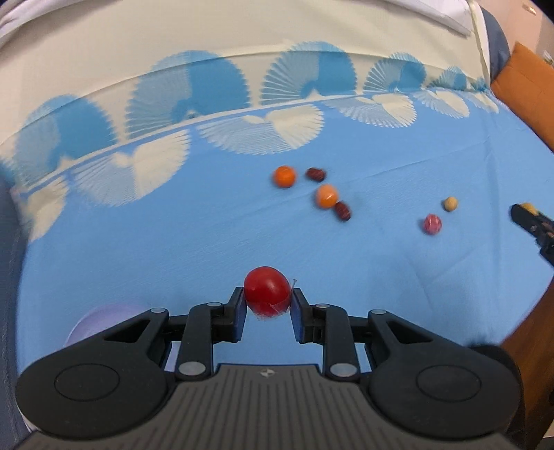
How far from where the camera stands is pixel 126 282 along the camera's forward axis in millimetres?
335

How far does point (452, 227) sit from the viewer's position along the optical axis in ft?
1.208

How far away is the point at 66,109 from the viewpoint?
356 millimetres

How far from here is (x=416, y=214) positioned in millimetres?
384

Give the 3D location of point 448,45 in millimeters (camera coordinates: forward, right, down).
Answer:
(549, 620, -647)

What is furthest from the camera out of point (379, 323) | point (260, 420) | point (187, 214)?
point (187, 214)

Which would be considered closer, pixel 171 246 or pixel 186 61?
pixel 171 246

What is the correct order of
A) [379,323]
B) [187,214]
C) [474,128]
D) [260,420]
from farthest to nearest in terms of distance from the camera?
[474,128]
[187,214]
[379,323]
[260,420]

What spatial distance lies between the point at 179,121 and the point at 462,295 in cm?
62.0

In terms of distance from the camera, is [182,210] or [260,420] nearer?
[260,420]

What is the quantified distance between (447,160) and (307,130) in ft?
1.077

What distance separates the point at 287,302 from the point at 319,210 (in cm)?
27.6

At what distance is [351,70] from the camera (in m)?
0.552

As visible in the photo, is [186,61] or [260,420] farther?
[186,61]

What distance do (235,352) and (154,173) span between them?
0.358m

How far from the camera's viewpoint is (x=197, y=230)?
38.2 centimetres

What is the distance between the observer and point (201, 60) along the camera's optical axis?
0.428 m

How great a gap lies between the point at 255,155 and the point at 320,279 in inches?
10.39

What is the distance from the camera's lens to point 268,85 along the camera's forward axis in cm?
51.9

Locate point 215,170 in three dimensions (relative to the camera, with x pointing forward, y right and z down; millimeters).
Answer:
(450, -98, -109)

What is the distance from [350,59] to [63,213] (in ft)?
2.497

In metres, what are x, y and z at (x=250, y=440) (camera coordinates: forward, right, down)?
(0.038, -0.004, 0.041)

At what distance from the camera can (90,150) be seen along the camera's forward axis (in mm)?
437
